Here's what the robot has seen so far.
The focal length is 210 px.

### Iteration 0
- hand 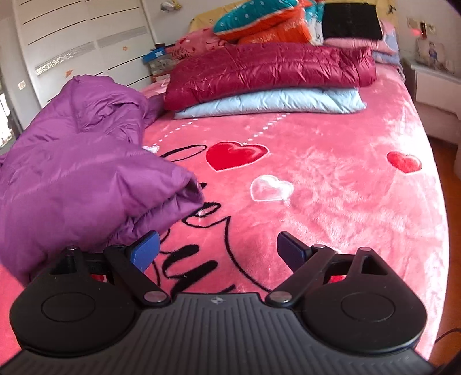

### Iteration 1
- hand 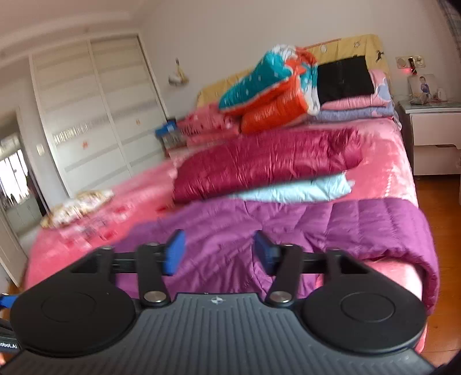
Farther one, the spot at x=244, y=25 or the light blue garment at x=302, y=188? the spot at x=244, y=25
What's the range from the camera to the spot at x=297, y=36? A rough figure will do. 53 inches
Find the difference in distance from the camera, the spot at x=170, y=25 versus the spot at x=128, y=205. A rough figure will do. 49 inches
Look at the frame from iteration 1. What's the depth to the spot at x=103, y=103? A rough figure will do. 80 inches
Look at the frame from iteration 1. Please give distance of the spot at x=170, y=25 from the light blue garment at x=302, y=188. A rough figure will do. 107 inches
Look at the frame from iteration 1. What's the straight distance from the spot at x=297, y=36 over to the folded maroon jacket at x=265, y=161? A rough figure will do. 63 inches
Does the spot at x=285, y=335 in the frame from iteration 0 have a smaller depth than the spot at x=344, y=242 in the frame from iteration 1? yes
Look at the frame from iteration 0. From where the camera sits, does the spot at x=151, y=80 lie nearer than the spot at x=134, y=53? no
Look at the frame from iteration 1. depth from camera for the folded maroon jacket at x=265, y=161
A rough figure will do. 16 inches
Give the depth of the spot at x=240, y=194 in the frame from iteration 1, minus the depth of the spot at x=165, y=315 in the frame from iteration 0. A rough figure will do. 15 inches
